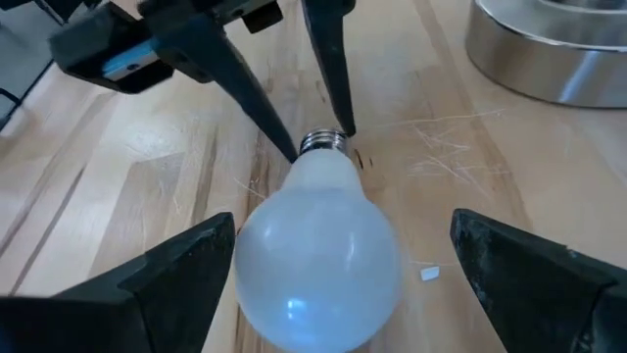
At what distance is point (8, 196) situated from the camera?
259 millimetres

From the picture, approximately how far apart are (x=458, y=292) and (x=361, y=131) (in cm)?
10.4

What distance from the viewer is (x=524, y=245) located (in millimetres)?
78

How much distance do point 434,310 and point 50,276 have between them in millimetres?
223

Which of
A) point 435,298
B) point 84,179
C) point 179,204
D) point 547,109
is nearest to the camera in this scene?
point 435,298

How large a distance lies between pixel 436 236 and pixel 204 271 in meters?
0.105

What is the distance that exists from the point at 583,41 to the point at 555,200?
71 millimetres

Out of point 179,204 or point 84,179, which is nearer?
point 179,204

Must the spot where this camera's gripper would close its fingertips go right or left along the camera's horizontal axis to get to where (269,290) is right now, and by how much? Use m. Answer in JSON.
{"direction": "left", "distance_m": 0.024}

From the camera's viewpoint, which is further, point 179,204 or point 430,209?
point 179,204

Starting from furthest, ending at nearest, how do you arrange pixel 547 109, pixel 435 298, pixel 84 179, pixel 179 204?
1. pixel 84 179
2. pixel 179 204
3. pixel 547 109
4. pixel 435 298

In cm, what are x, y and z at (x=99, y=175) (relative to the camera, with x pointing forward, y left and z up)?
(24.1, 16.4, 0.2)

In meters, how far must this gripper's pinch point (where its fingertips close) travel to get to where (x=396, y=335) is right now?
0.053

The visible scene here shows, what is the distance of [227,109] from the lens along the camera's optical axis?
0.245 meters

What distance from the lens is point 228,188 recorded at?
0.643ft

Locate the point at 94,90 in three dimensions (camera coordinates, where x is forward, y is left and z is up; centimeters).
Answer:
(33.0, 23.0, 9.1)

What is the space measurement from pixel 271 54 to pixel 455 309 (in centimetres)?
23.5

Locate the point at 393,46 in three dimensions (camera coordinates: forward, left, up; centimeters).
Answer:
(23.3, -5.9, 9.7)

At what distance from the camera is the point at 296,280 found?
0.093 m

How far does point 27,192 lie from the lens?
0.254 m

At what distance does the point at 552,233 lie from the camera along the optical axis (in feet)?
0.429

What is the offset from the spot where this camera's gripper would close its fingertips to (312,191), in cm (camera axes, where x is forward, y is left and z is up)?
(0.4, 1.1, 1.3)

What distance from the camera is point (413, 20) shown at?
0.246 meters

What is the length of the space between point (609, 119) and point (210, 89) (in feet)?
0.861

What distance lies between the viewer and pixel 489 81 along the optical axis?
0.187m

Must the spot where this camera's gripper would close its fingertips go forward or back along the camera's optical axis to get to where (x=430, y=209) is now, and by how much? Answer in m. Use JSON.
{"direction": "forward", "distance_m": 0.043}

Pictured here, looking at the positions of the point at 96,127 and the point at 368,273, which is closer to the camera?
the point at 368,273
